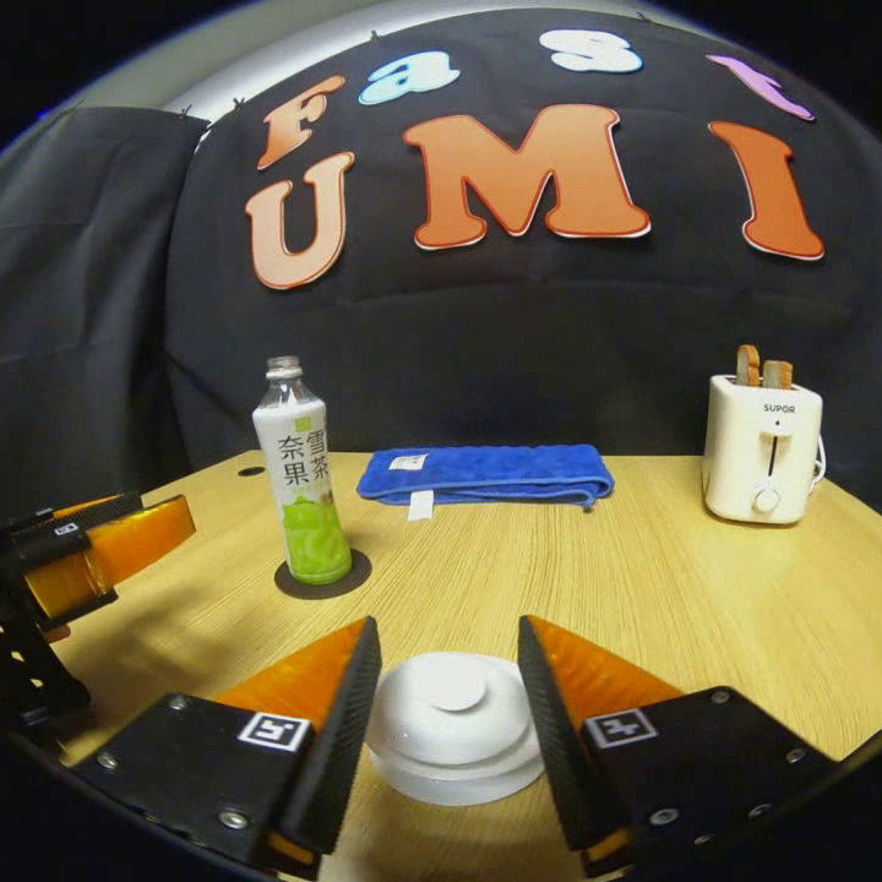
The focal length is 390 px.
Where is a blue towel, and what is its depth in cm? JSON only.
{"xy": [556, 473], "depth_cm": 53.6}
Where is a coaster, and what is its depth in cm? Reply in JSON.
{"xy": [311, 592], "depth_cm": 32.7}
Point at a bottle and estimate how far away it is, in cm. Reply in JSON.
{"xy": [289, 414], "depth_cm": 27.8}
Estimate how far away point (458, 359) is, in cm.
67.6
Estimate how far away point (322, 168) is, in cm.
61.1
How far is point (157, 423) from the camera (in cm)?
78.0
